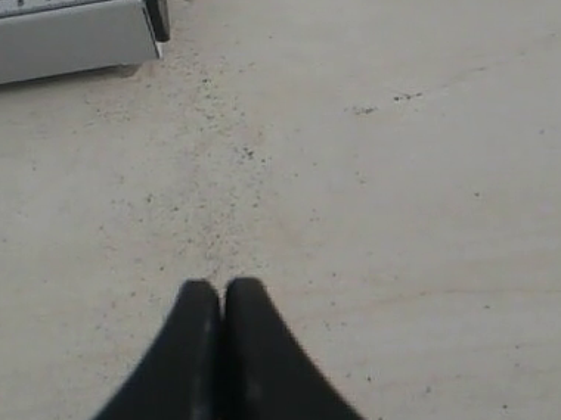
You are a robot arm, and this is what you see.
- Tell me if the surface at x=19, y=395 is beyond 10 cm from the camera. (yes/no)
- yes
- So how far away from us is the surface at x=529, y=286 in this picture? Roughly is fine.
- around 22 cm
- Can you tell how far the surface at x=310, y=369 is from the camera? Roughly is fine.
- around 9 cm
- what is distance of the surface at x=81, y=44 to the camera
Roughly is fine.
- around 26 cm
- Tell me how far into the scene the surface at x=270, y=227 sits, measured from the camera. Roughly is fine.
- around 24 cm
